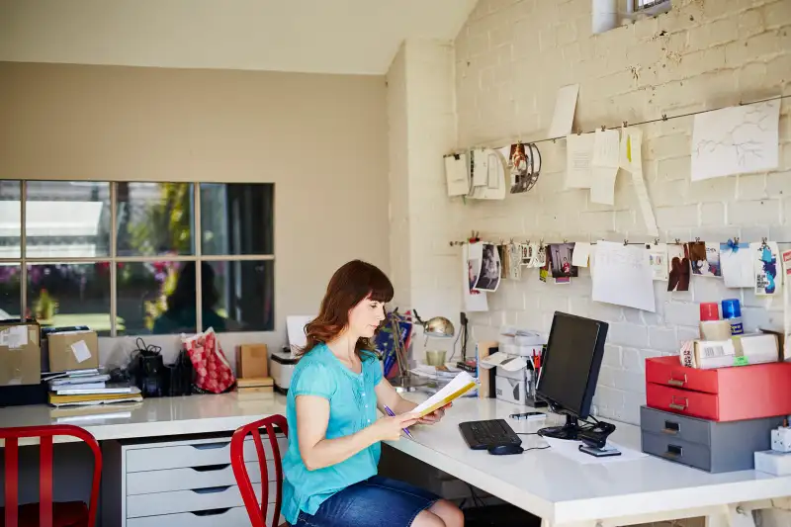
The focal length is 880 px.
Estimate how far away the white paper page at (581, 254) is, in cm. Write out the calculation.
Edges: (581, 242), (581, 267)
Actual size ≈ 9.6 cm
Size in pixels = 267 − 242 = 25 px
Distance = focal length × actual size / size in pixels = 880 × 9.6 / 25 = 337.9 cm
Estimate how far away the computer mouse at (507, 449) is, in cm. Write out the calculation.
Edges: (488, 451), (523, 448)
Actual size ≈ 10.7 cm
Size in pixels = √((523 − 488)² + (451 − 448)²) = 35 px
Distance = focal length × actual size / size in pixels = 880 × 10.7 / 35 = 269.0 cm
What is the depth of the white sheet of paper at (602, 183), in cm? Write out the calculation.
Edges: (605, 166), (601, 204)
Actual size ≈ 13.9 cm
Size in pixels = √((605 − 601)² + (204 − 166)²) = 38 px
Distance = focal length × actual size / size in pixels = 880 × 13.9 / 38 = 321.9 cm
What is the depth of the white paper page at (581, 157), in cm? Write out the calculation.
Edges: (582, 133), (581, 188)
Actual size ≈ 21.1 cm
Size in pixels = √((582 − 581)² + (188 − 133)²) = 55 px
Distance = focal length × actual size / size in pixels = 880 × 21.1 / 55 = 337.6 cm
